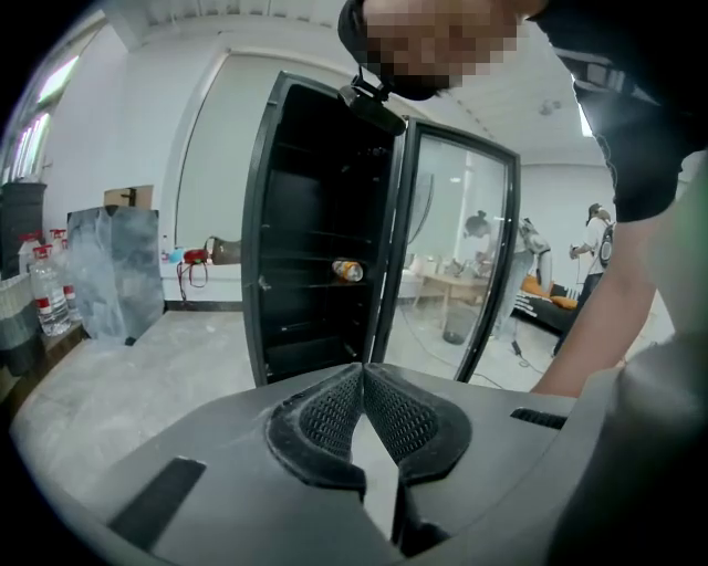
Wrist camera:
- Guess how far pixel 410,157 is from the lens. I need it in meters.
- 0.378 meters
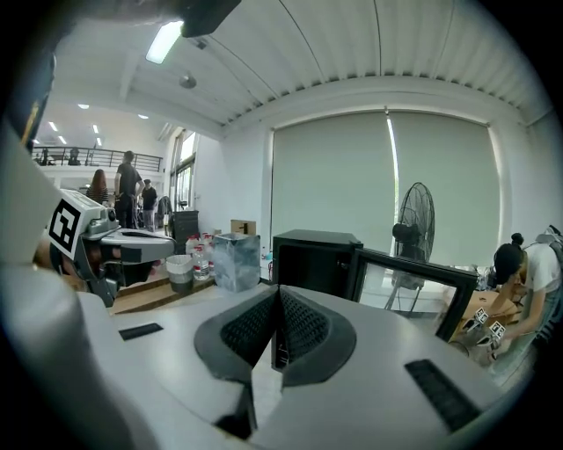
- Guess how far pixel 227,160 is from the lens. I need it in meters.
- 2.332 meters
